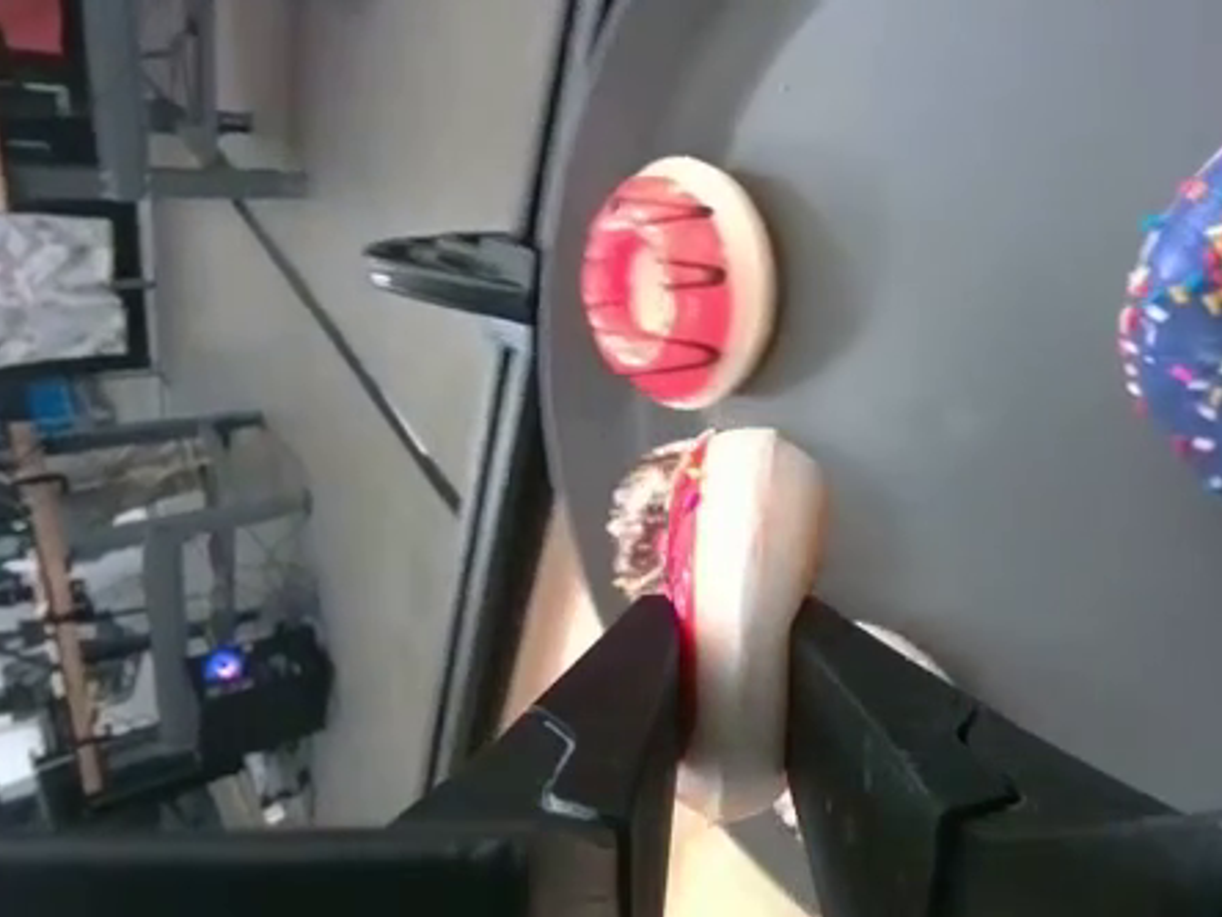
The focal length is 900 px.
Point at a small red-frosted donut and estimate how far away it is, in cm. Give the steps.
Position in the image: (678, 257)
Edge pixels: (678, 158), (678, 406)
Apparent size = 406 - 158 = 248 px
True size ~ 4.9 cm
Distance = focal length * true size / apparent size = 900 * 4.9 / 248 = 17.8 cm
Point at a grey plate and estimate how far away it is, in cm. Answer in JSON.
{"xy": [953, 136], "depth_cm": 13.9}
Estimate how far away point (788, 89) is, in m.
0.161
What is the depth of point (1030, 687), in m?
0.146
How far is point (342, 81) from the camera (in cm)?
246.8
